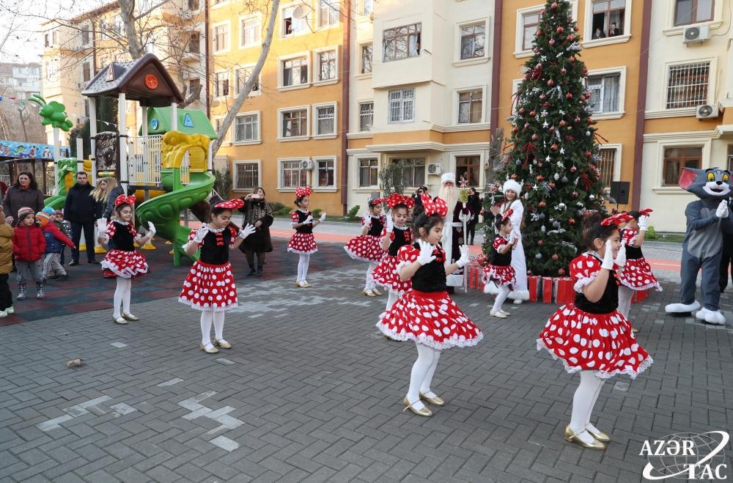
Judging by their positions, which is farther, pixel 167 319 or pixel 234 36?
pixel 234 36

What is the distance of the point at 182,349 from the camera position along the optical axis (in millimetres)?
5680

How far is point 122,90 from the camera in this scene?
39.9 ft

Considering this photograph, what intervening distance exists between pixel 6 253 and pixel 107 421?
4.38 m

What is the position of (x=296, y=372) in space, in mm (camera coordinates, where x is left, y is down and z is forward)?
(712, 1335, 4984)

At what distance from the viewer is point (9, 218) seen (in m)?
9.10

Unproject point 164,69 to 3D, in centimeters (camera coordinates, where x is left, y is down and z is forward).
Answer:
(538, -459, 1305)

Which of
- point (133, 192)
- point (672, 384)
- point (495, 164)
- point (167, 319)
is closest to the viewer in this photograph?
point (672, 384)

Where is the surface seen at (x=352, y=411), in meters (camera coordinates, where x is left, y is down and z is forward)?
(0.11, 1.42, 4.09)

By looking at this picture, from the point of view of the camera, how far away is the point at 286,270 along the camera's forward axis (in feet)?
37.4

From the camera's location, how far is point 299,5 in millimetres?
28469

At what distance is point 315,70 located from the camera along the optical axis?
28.5m

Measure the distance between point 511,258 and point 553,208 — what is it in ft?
4.80

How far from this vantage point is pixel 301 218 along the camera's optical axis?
952cm

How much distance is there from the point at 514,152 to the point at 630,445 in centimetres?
627

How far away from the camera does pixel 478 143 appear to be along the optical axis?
23.5 m

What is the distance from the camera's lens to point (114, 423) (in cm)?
381

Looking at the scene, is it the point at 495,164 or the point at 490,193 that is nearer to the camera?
the point at 490,193

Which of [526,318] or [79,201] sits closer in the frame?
[526,318]

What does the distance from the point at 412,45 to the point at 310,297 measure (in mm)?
19149

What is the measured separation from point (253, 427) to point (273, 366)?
54.4 inches

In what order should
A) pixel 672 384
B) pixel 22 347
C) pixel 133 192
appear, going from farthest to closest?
pixel 133 192, pixel 22 347, pixel 672 384

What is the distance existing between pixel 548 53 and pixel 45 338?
8.90 metres
